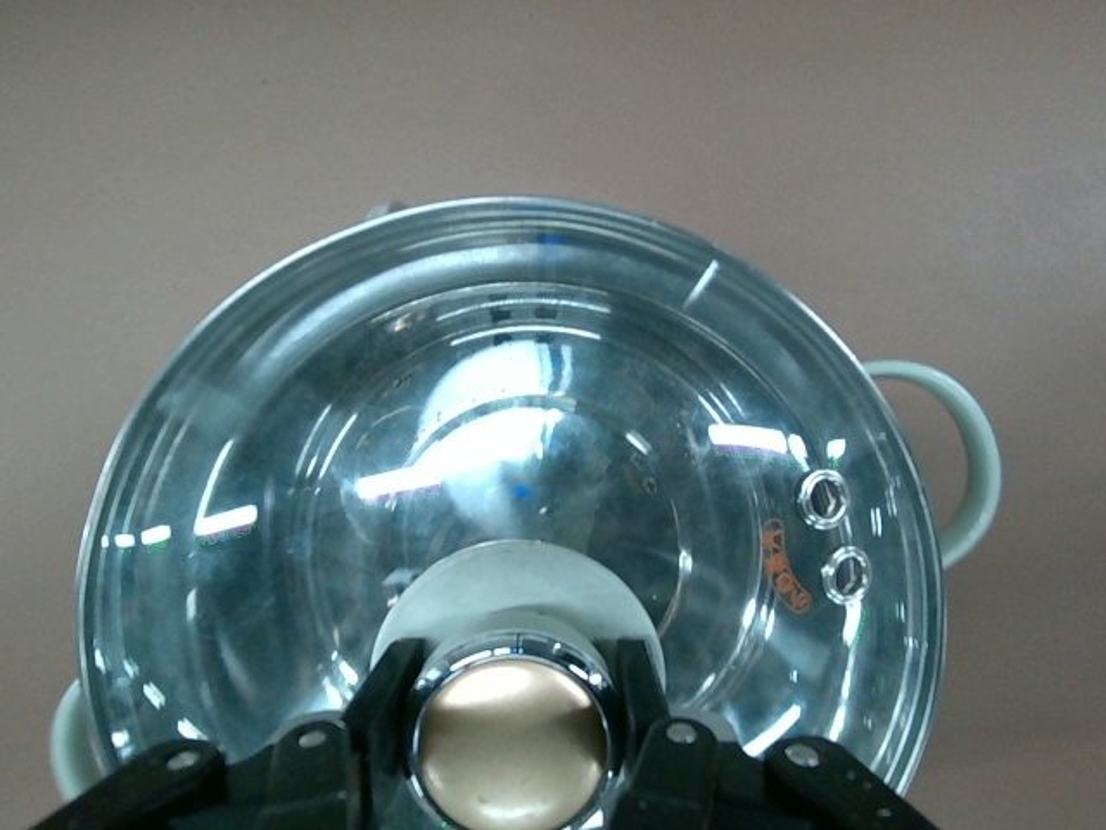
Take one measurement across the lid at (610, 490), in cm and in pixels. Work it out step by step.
Actual span: about 22.7 cm
Endpoints: (102, 477), (924, 499)
Apparent span = sqrt((924 - 102)^2 + (499 - 477)^2) = 822 px
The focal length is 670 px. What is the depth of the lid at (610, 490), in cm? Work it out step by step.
Depth = focal length * actual span / apparent span = 670 * 22.7 / 822 = 18.5 cm
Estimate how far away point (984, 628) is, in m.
0.332
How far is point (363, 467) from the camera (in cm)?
19.9
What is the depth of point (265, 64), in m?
0.320
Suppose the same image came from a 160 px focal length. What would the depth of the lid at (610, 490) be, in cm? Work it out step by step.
Depth = focal length * actual span / apparent span = 160 * 22.7 / 822 = 4.4 cm
